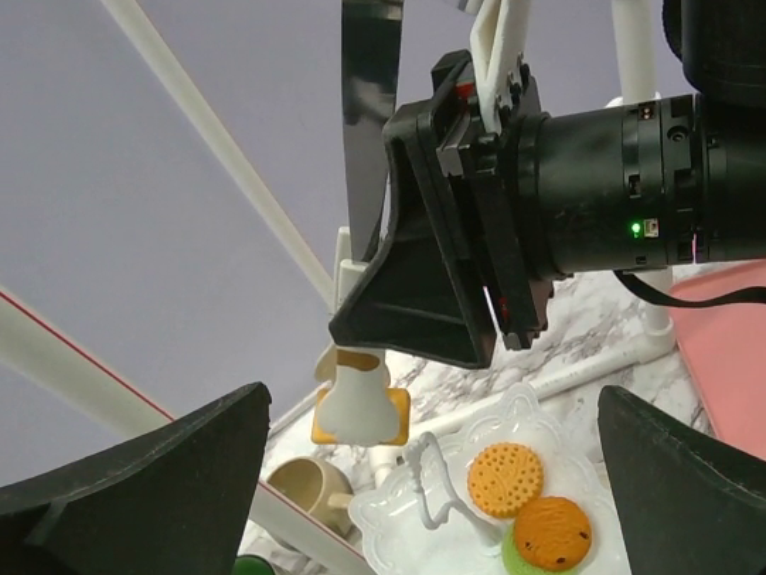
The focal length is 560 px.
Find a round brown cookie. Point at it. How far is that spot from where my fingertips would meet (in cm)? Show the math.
Where the fingertips would meet: pixel (432, 397), depth ~ 14.9 cm
Round brown cookie: pixel (552, 531), depth ~ 30.8 cm
Ahead = object depth - fingertip depth = 30.8 - 14.9 = 15.9 cm
Right of the fingertips ~ 6.0 cm
Down from the fingertips ~ 9.5 cm
Straight-line distance = sqrt(ahead**2 + right**2 + down**2) = sqrt(15.9**2 + 6.0**2 + 9.5**2) = 19.5 cm
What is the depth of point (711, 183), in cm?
16.4
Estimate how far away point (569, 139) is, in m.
0.18
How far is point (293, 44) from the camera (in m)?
0.59
